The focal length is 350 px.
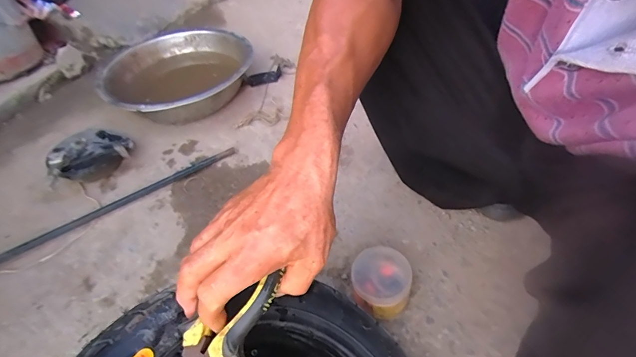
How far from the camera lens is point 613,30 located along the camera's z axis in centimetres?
18.5

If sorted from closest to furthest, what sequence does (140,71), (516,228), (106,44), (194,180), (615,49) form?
(615,49) < (516,228) < (194,180) < (140,71) < (106,44)

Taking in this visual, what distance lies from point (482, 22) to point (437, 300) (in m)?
0.38

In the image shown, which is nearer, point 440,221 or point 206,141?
point 440,221

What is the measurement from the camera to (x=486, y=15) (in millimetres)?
352

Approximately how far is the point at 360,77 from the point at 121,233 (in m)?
0.56

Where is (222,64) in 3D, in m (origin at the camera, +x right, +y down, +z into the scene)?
(-0.289, -0.346, 1.048)

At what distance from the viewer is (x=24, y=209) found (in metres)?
0.74

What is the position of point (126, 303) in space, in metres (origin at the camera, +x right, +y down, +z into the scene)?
(-0.307, 0.201, 0.555)

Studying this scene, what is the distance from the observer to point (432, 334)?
0.49 metres

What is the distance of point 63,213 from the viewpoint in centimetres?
69.6

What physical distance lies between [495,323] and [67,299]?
0.67m

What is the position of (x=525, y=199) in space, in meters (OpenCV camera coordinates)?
(0.234, 0.023, 0.390)

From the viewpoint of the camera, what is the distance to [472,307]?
512 mm

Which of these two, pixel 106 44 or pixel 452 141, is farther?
pixel 106 44

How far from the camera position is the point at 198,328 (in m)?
0.29

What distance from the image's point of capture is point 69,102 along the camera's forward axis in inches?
43.08

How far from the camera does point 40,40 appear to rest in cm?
124.0

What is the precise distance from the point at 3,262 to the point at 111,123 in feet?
1.31

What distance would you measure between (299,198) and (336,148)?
52 millimetres

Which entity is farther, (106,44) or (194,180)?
(106,44)

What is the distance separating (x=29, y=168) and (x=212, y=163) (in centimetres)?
44.7

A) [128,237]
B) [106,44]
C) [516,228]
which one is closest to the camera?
[516,228]
